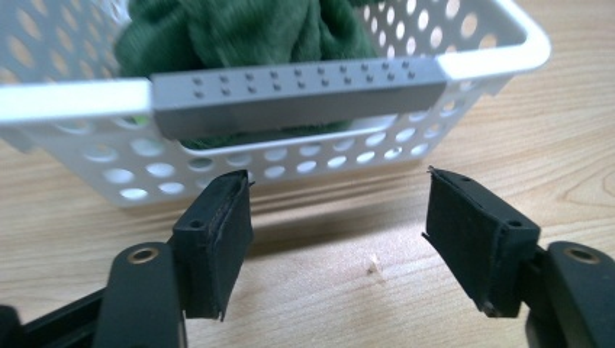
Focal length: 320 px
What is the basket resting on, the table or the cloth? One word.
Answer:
Table
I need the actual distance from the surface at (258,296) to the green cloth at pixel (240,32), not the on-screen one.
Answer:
9.6 centimetres
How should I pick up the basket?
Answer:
Grip it firmly by the grey handle on its rim and lift it slowly, keeping it level.
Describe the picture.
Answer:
A robot gripper's two dark fingers are open in front of a white perforated plastic basket with a grey handle and soft green fabric inside, on a light wooden surface.
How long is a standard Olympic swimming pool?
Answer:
An Olympic swimming pool is 50 metres long.
